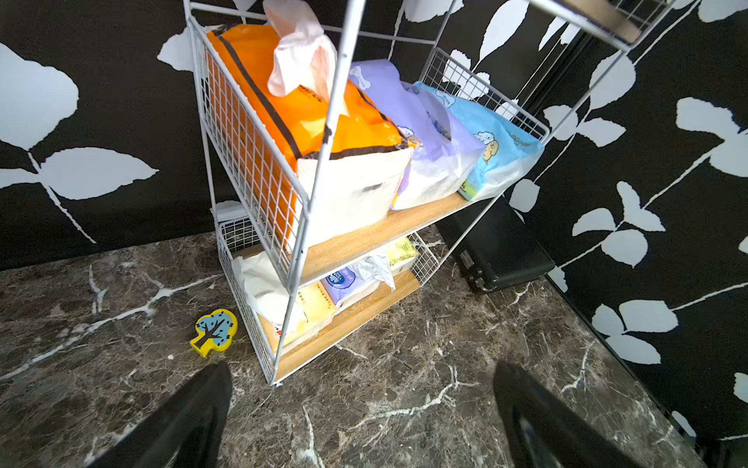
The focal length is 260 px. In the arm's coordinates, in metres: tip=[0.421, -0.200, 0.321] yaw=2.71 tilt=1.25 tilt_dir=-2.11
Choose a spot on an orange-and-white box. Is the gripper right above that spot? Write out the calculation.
Orange-and-white box: at (283, 101)
Where the gripper would land: (287, 457)
Error right in the picture: about -0.058 m
Error up in the picture: about 0.123 m
Picture right, in the arm's axes = (cos(yaw), sin(yaw)) = (cos(2.71), sin(2.71)) = (-0.908, 0.418)
Picture up, in the arm's axes = (-sin(yaw), cos(yaw)) = (-0.418, -0.908)
Move = error right * picture right + error up * picture up = -0.058 * (-0.908, 0.418) + 0.123 * (-0.418, -0.908) = (0.001, -0.136) m
New position = tip + move = (0.421, -0.200) + (0.001, -0.136) = (0.422, -0.336) m
Length of the move = sqrt(0.001^2 + (-0.136)^2) = 0.136 m
Lined up (within 0.02 m)? 0.136 >= 0.02, so no
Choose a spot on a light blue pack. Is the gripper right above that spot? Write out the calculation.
Light blue pack: at (493, 150)
Where the gripper would land: (287, 457)
Error right in the picture: about 0.134 m
Error up in the picture: about 0.208 m
Picture right, in the arm's axes = (cos(yaw), sin(yaw)) = (cos(2.71), sin(2.71)) = (-0.908, 0.418)
Picture up, in the arm's axes = (-sin(yaw), cos(yaw)) = (-0.418, -0.908)
Move = error right * picture right + error up * picture up = 0.134 * (-0.908, 0.418) + 0.208 * (-0.418, -0.908) = (-0.209, -0.133) m
New position = tip + move = (0.421, -0.200) + (-0.209, -0.133) = (0.212, -0.333) m
Length of the move = sqrt((-0.209)^2 + (-0.133)^2) = 0.248 m
Lined up (within 0.02 m)? 0.248 >= 0.02, so no
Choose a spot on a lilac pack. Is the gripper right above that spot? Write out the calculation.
Lilac pack: at (420, 134)
Where the gripper would land: (287, 457)
Error right in the picture: about 0.043 m
Error up in the picture: about 0.170 m
Picture right, in the arm's axes = (cos(yaw), sin(yaw)) = (cos(2.71), sin(2.71)) = (-0.908, 0.418)
Picture up, in the arm's axes = (-sin(yaw), cos(yaw)) = (-0.418, -0.908)
Move = error right * picture right + error up * picture up = 0.043 * (-0.908, 0.418) + 0.170 * (-0.418, -0.908) = (-0.110, -0.136) m
New position = tip + move = (0.421, -0.200) + (-0.110, -0.136) = (0.311, -0.336) m
Length of the move = sqrt((-0.110)^2 + (-0.136)^2) = 0.175 m
Lined up (within 0.02 m)? 0.175 >= 0.02, so no
